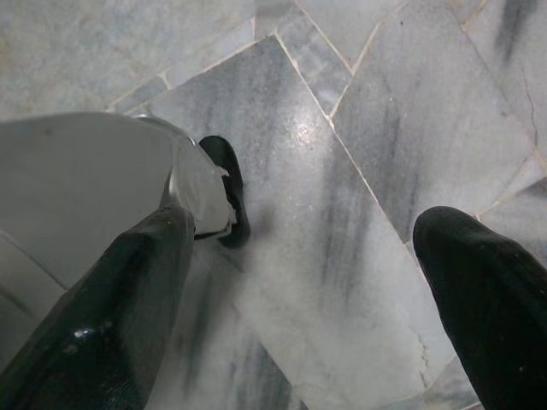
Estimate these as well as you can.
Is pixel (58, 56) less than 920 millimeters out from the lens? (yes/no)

yes

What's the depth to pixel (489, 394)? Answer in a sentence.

From the lens, pixel (489, 394) is about 70 millimeters away.

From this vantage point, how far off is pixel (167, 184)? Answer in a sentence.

The depth of pixel (167, 184) is 202 millimeters.

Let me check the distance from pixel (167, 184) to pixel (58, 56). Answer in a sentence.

distance from pixel (167, 184) to pixel (58, 56) is roughly 535 millimeters

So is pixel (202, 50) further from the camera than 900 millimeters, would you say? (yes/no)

no

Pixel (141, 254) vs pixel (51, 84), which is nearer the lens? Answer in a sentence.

Out of pixel (141, 254) and pixel (51, 84), closest to the camera is pixel (141, 254).

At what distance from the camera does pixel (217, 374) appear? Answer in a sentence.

Pixel (217, 374) appears at a camera distance of 648 millimeters.

